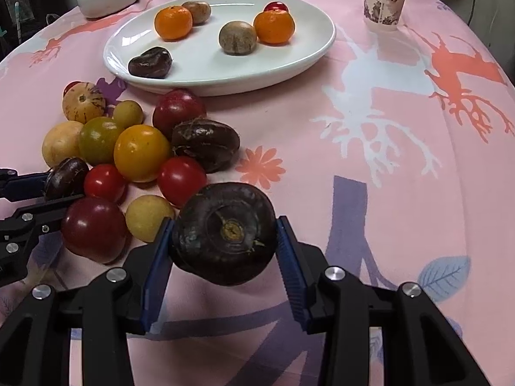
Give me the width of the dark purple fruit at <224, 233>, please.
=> 4.3 centimeters
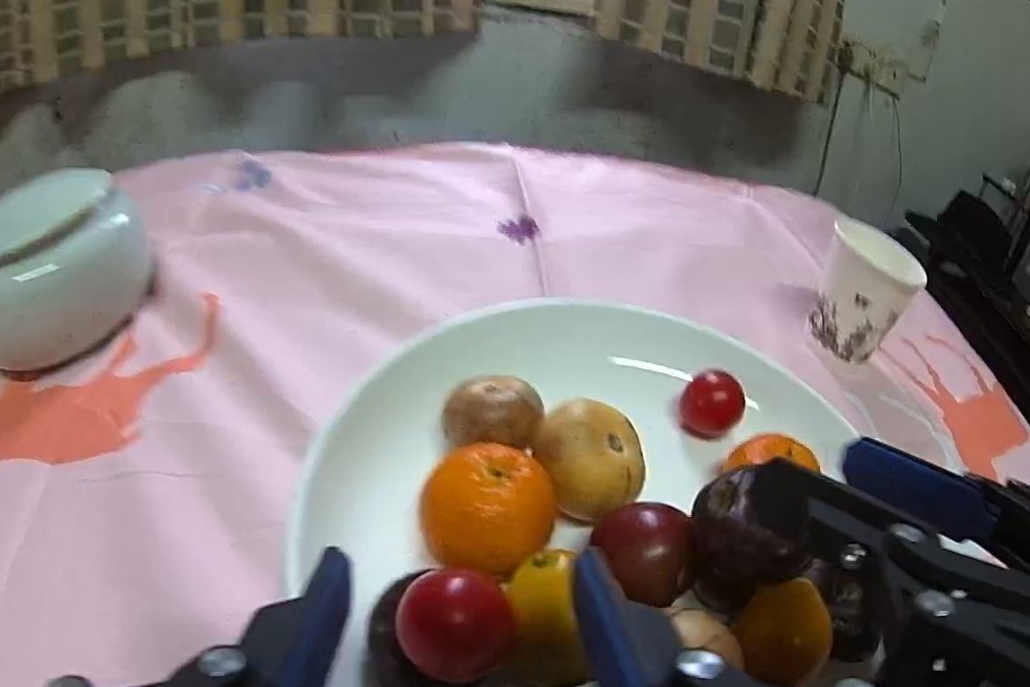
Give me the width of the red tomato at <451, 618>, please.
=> 2.9 centimeters
